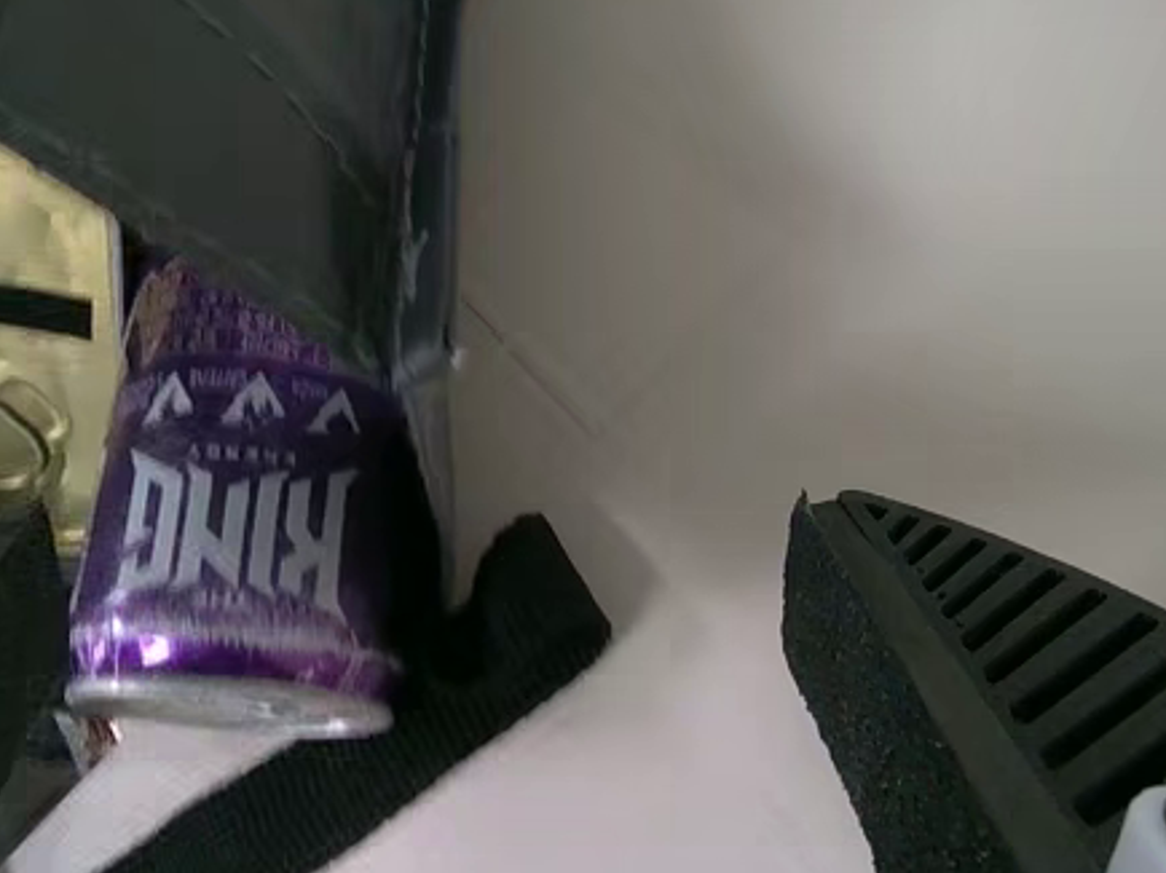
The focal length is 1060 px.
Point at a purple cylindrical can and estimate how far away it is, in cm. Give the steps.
Position in the image: (239, 587)
Edge pixels: (99, 483), (416, 516)
Size in the image = √((416 − 99)² + (516 − 483)²) = 319 px
Actual size ≈ 5.2 cm
Depth = focal length × actual size / size in the image = 1060 × 5.2 / 319 = 17.3 cm
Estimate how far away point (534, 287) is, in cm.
21.2
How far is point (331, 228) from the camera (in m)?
0.12
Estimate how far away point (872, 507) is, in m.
0.11
